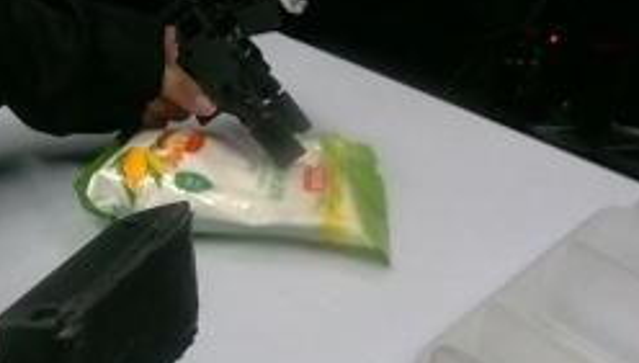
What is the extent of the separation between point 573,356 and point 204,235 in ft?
0.820

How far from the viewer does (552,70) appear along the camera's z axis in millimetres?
1986

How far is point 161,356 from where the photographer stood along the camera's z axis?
0.271 feet

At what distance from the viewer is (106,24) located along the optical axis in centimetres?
40.8

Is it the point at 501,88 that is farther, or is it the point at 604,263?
the point at 501,88

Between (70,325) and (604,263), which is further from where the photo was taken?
(604,263)

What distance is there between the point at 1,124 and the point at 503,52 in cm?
158.7

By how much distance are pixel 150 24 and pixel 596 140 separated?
6.077 feet

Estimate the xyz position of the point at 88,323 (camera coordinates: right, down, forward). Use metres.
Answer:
(-0.026, 0.016, 0.065)

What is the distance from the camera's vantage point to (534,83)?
6.400 ft

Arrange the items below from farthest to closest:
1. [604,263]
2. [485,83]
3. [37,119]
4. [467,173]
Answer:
1. [485,83]
2. [467,173]
3. [37,119]
4. [604,263]

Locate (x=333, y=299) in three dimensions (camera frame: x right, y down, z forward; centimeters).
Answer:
(0.9, 7.2, 34.0)

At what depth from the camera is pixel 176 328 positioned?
0.283ft

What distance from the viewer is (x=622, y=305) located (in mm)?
283

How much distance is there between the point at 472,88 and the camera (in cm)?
183.3

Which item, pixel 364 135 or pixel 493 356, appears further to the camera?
pixel 364 135

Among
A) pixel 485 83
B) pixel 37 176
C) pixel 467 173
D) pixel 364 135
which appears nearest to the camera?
pixel 37 176

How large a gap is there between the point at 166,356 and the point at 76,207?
360mm

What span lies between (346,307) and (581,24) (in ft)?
6.444

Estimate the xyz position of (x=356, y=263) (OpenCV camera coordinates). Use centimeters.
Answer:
(2.6, 5.5, 37.0)

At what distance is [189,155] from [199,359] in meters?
0.154

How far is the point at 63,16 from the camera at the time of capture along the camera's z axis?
0.399 metres

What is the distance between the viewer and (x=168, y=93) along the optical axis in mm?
428
